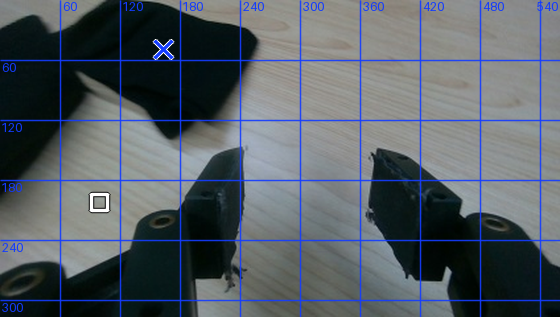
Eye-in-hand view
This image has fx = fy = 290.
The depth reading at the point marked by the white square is 153 millimetres.
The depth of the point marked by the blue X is 191 millimetres.
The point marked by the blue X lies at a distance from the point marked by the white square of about 105 millimetres.
